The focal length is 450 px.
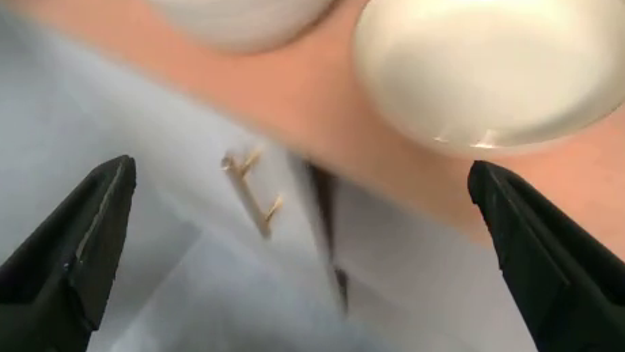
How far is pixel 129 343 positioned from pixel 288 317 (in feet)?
1.22

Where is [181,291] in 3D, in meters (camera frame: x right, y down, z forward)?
(-0.303, 0.267, 0.998)

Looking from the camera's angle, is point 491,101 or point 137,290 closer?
point 491,101

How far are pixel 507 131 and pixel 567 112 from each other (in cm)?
2.7

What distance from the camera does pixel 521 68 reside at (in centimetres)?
22.6

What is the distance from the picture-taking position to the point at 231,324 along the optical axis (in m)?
0.95

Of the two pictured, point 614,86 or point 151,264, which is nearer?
point 614,86

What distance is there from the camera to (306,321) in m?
0.93

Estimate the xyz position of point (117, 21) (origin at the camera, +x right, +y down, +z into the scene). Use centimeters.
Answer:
(-13.4, -10.7, 29.6)

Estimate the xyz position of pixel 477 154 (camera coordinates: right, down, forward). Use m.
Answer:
(0.074, -0.010, 0.208)

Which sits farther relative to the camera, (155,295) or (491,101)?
(155,295)

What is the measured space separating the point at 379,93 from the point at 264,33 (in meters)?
0.07

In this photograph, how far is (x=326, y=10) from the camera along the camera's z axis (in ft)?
0.88

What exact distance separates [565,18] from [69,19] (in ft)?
1.01

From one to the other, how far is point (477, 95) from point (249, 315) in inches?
32.98

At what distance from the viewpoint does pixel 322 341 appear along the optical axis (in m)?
0.91

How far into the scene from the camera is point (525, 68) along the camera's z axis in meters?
0.23

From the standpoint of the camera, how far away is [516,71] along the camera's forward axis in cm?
22.5

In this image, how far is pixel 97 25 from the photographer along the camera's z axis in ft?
0.97

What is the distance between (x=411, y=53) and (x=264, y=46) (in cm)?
8.0

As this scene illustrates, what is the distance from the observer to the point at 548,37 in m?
0.23
